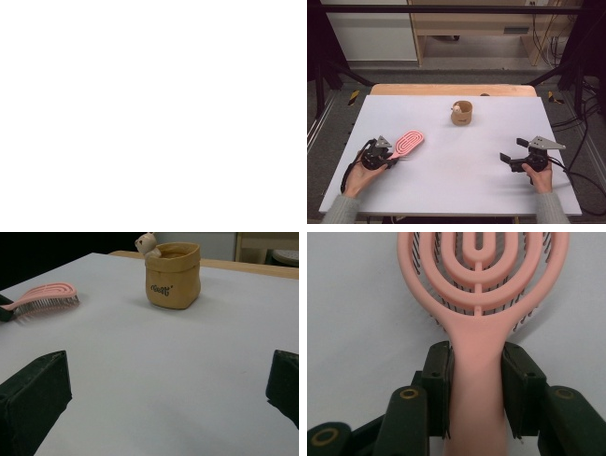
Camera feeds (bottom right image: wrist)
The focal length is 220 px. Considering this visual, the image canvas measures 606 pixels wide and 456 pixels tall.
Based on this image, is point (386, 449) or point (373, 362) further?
point (373, 362)

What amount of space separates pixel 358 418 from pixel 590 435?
100mm

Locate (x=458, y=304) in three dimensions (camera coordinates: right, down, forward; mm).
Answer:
(1, -16, 86)

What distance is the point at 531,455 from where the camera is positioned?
100mm

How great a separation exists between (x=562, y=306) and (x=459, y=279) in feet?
0.22

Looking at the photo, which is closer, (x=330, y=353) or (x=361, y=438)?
(x=361, y=438)

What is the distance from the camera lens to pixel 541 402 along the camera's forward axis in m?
0.07

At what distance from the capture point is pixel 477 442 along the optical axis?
75mm

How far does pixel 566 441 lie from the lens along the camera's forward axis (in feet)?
0.17

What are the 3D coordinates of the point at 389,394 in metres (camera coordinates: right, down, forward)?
(-0.035, 0.026, 0.111)

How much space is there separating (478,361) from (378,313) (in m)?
0.07

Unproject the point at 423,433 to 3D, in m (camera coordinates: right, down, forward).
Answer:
(-0.008, 0.021, 0.051)

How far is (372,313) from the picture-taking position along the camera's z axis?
124mm

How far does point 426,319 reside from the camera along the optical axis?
122 millimetres

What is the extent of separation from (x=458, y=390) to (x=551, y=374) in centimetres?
5.7

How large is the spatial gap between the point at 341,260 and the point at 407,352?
0.08 meters

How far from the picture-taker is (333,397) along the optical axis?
11.1 centimetres

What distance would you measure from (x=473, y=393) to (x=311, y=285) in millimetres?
121

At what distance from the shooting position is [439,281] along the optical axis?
0.09 meters

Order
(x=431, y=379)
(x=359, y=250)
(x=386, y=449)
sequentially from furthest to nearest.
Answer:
(x=359, y=250), (x=431, y=379), (x=386, y=449)

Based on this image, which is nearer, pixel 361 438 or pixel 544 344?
pixel 361 438

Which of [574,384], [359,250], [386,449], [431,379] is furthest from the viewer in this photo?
[359,250]

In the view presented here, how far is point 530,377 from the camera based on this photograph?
67 millimetres
